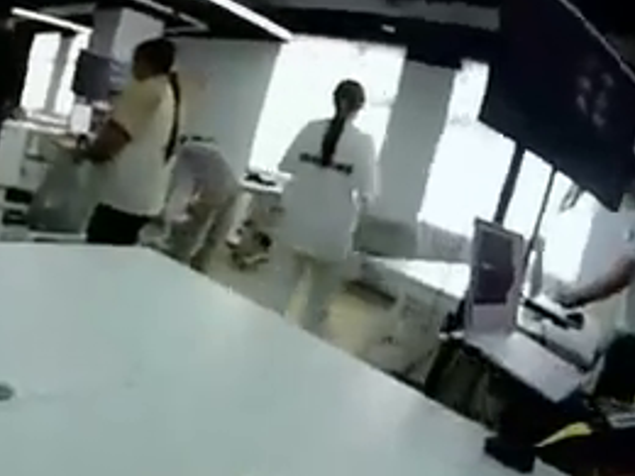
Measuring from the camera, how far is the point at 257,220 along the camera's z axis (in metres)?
4.915

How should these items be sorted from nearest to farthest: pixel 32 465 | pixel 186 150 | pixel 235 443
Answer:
1. pixel 32 465
2. pixel 235 443
3. pixel 186 150

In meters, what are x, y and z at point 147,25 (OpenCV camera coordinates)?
(-2.113, -2.887, 6.227)

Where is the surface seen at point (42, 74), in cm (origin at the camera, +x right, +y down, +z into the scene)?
(-331.6, -215.6, 560.5)

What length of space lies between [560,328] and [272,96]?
16.012 feet

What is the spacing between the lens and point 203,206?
12.096 ft

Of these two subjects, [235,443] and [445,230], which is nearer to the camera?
[235,443]

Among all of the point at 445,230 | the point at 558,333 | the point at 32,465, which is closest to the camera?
the point at 32,465

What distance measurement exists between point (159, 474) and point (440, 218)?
474.0cm

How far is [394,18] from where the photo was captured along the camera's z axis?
4.573 metres

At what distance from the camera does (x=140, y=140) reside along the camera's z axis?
205.3cm

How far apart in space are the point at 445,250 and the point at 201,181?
237.9 cm

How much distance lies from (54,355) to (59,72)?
6249 mm

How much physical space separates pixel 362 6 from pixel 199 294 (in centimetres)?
418.0

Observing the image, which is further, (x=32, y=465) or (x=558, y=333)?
(x=558, y=333)

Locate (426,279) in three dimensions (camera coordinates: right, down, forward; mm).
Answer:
(534, 191, 2484)

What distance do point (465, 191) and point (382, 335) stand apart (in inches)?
69.69

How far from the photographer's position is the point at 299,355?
37.34 inches

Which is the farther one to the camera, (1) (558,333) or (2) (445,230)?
(2) (445,230)

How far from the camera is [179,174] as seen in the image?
12.139 ft

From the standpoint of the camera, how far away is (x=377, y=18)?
4832 millimetres

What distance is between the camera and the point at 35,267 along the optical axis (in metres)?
0.920

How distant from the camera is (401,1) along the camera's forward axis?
4343 mm
